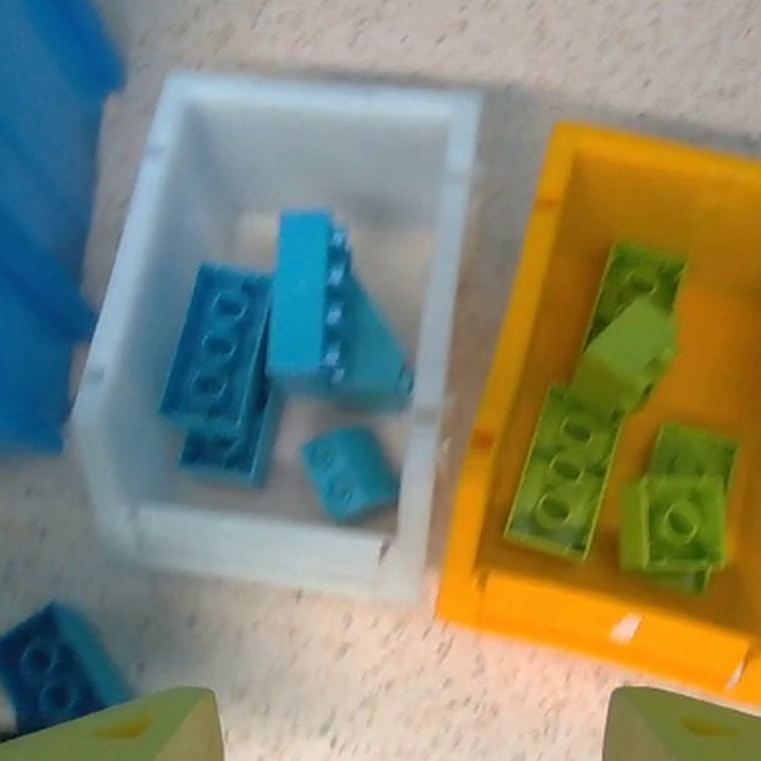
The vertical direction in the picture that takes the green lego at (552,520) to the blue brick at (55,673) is down.
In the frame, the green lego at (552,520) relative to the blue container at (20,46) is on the right.
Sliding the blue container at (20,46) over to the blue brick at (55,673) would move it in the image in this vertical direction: down.
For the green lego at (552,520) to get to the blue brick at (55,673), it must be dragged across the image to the left.
